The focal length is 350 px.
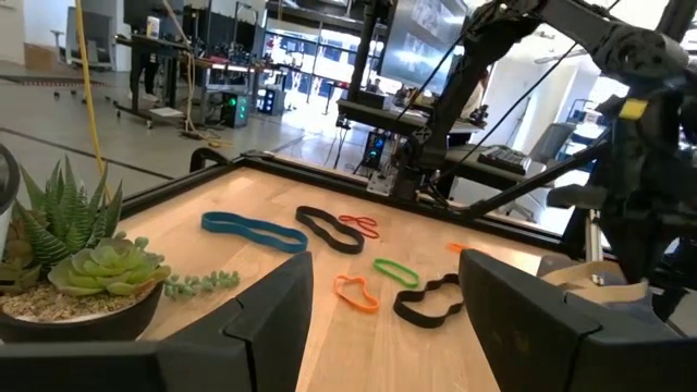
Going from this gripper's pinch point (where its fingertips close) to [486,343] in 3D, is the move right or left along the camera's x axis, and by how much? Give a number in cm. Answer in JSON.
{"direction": "right", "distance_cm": 2.4}

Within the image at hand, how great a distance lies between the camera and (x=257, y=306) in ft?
0.229

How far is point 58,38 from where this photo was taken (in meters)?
4.522

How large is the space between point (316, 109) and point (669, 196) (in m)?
5.042

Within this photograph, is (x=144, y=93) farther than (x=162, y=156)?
Yes

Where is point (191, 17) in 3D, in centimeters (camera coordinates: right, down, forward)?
(-194.6, -220.8, 424.6)

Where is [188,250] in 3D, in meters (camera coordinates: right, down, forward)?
(-0.197, 0.062, 0.427)

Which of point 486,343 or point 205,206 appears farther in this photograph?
point 205,206

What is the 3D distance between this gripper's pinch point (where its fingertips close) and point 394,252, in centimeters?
45.4

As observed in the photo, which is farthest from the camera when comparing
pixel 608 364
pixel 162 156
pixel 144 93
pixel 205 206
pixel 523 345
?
pixel 144 93

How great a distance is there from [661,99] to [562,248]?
44.4cm

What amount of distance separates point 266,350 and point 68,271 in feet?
0.802

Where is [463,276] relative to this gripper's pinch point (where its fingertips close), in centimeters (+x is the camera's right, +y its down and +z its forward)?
(2.3, 0.3, -0.7)

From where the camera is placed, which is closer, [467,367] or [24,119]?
[467,367]

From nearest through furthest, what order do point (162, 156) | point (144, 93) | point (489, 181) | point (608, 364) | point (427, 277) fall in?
point (608, 364) < point (427, 277) < point (489, 181) < point (162, 156) < point (144, 93)

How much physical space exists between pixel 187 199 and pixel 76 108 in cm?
499.5

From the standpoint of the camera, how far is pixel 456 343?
1.240ft

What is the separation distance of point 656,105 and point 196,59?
4790 mm

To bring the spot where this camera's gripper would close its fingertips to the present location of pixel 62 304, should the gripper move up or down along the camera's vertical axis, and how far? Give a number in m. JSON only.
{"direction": "down", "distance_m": 0.048}

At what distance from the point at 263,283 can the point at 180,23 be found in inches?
194.48

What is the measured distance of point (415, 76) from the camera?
1.402 metres

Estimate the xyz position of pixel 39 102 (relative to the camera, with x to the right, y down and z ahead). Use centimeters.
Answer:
(-369.4, -114.9, 414.0)

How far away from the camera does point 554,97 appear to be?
4.237 m

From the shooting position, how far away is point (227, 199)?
1.945 feet

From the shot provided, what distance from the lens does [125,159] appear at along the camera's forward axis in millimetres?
3088

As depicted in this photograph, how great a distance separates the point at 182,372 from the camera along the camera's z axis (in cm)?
4.0

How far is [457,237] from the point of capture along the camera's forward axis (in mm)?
677
